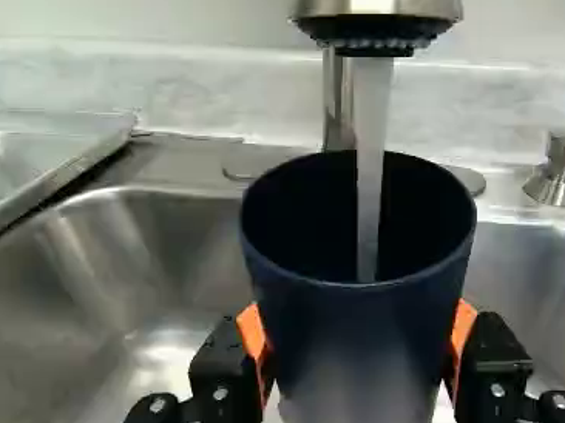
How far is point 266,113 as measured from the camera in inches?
17.49

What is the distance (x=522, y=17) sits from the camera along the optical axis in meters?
0.332

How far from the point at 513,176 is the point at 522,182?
0.037 ft

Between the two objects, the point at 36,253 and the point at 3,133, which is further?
the point at 3,133

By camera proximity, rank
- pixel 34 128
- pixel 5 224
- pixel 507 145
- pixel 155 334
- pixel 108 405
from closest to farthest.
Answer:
1. pixel 5 224
2. pixel 507 145
3. pixel 108 405
4. pixel 155 334
5. pixel 34 128

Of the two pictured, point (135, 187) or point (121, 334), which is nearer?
point (135, 187)

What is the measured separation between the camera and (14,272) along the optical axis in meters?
0.339

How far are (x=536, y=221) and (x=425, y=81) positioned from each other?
0.183m

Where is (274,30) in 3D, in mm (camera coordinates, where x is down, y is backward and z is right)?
(-195, -420, -6)

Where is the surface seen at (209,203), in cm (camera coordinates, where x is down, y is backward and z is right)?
(-0.7, -37.1, -6.7)

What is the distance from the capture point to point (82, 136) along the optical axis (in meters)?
0.484

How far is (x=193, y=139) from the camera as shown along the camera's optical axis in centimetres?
47.1

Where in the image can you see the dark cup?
[365, 355]

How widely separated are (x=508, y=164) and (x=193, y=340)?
0.399 meters

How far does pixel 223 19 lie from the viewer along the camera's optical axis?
0.431 meters

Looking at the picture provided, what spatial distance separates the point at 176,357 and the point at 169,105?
0.960ft

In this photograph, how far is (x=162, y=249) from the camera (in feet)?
1.350

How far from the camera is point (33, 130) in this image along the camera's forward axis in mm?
511
